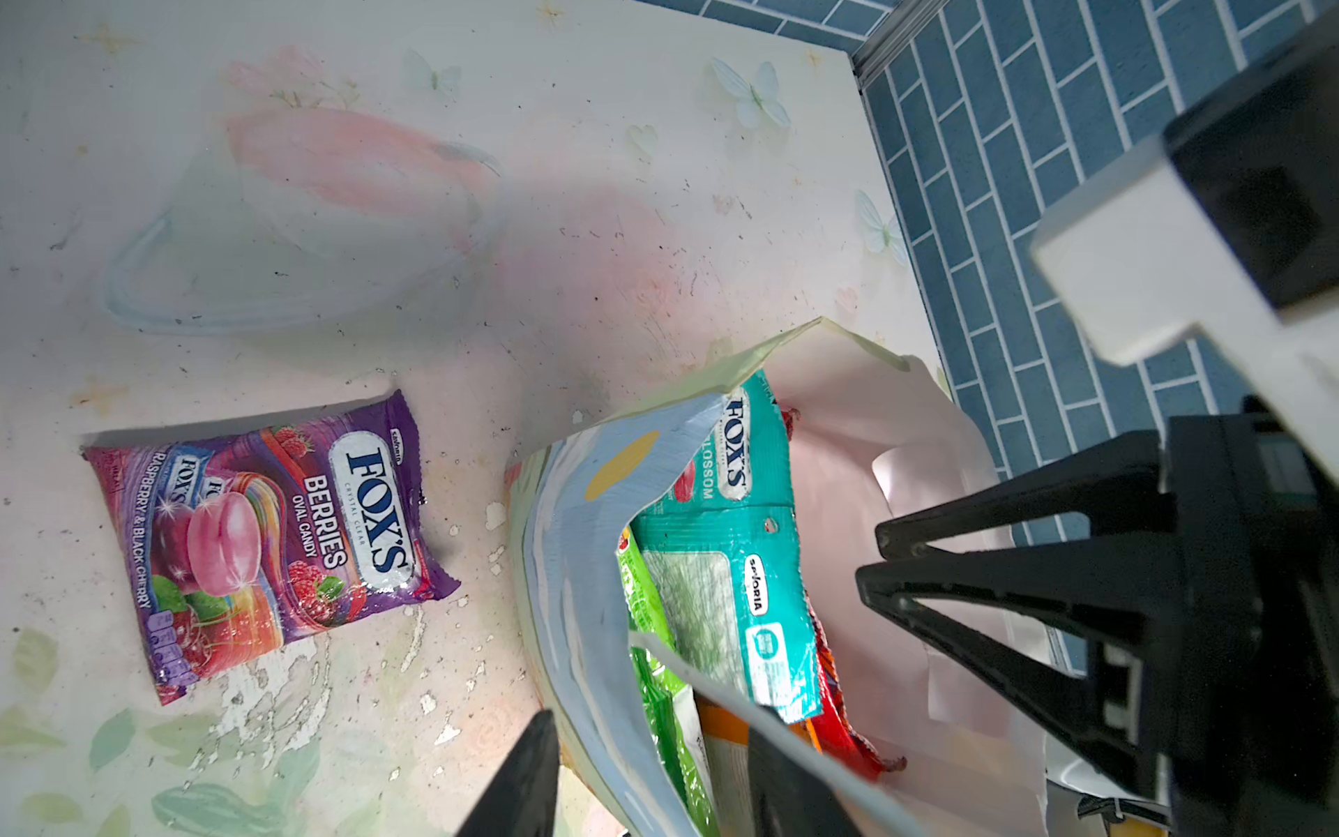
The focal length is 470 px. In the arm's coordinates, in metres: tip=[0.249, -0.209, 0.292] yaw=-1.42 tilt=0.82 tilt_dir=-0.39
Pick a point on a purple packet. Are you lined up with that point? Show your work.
Purple packet: at (267, 524)
Going straight down, the gripper lands at: (468, 601)
Offset right in the image ≈ -0.115 m
Offset up in the image ≈ 0.047 m
Image right, in the arm's axes = (cos(yaw), sin(yaw)) = (cos(-1.42), sin(-1.42)) = (0.150, -0.989)
Image up, in the arm's axes = (-sin(yaw), cos(yaw)) = (0.989, 0.150)
Move = offset right · image right + offset up · image up = -0.115 · (0.150, -0.989) + 0.047 · (0.989, 0.150) = (0.029, 0.121) m
Goal = tip + move = (0.249, -0.209) + (0.029, 0.121) = (0.278, -0.088) m
Length of the move = √(0.029² + 0.121²) = 0.124 m
Lined up (within 0.02 m)? 0.124 ≥ 0.02, so no
